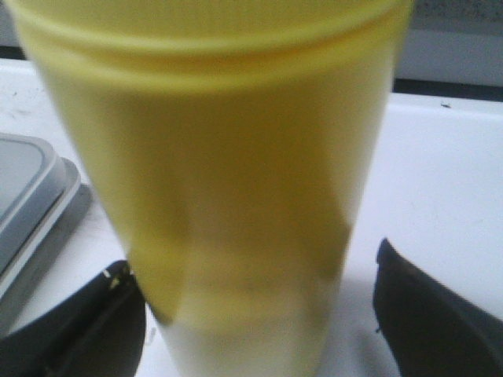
Up/down (gripper camera) from the tool axis to the tall yellow plastic squeeze bottle: Up.
depth reading for the tall yellow plastic squeeze bottle: 6.8 centimeters.
sideways move to the tall yellow plastic squeeze bottle: Left by 0.8 centimeters.
